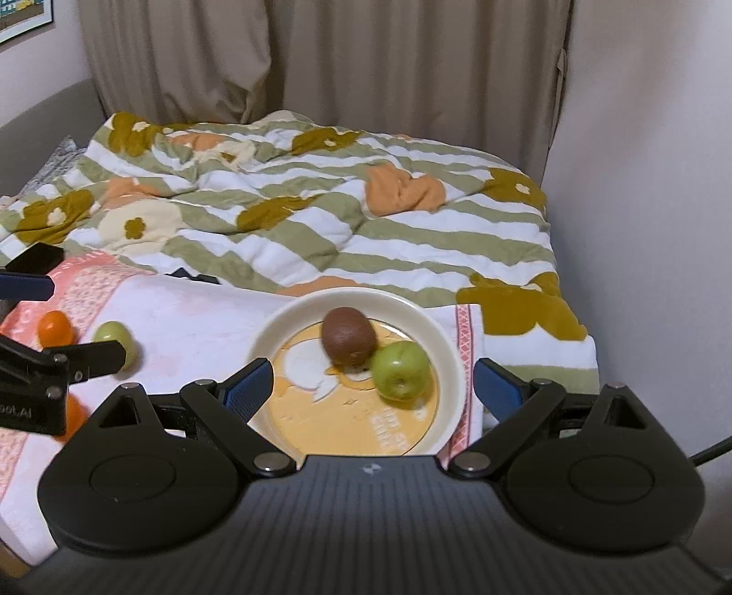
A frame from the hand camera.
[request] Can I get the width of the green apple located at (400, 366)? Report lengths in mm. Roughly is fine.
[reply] To fit around the green apple located at (400, 366), the fingers should spread 50 mm.
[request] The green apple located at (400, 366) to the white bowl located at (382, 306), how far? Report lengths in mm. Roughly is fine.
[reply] The straight-line distance between the green apple located at (400, 366) and the white bowl located at (382, 306) is 92 mm.
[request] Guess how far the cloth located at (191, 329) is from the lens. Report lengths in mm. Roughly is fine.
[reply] The cloth located at (191, 329) lies at roughly 349 mm from the camera.
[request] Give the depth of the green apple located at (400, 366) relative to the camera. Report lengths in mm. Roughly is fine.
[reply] From the viewpoint of this photo, the green apple located at (400, 366) is 277 mm away.
